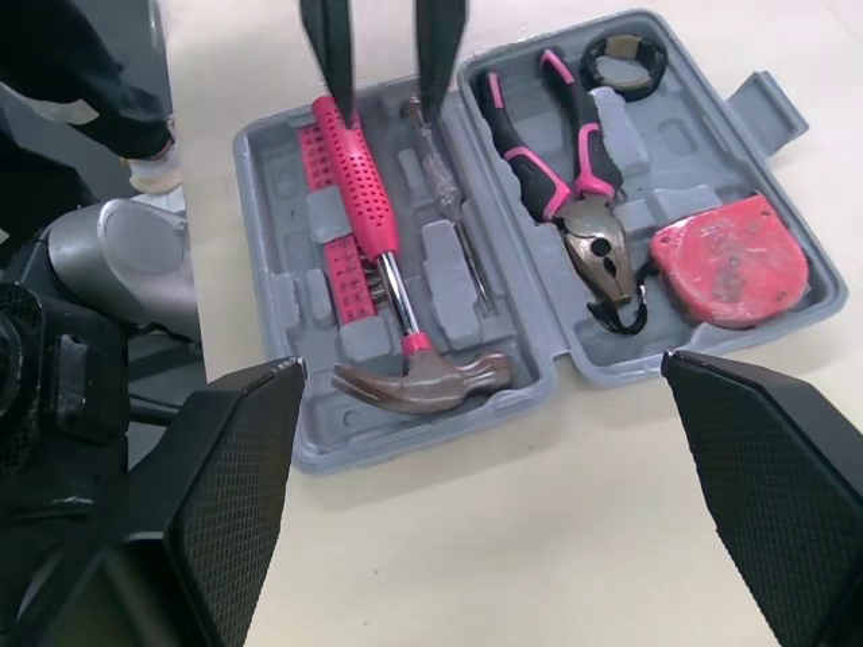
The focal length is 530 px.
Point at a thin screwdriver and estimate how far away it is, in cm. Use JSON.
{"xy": [447, 202], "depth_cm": 25.7}
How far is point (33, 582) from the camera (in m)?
0.268
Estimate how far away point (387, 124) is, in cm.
28.6
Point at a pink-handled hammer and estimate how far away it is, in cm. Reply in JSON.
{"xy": [372, 202], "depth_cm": 25.0}
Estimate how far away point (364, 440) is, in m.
0.217
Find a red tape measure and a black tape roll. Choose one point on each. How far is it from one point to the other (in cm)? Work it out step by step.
Red tape measure: at (727, 263), depth ≈ 22.2 cm
Black tape roll: at (623, 61), depth ≈ 28.8 cm
Difference across the image ≈ 12.1 cm
Depth difference = 28.8 - 22.2 = 6.6 cm
Total distance = sqrt(difference across the image^2 + depth difference^2) = sqrt(12.1^2 + 6.6^2) = 13.8 cm
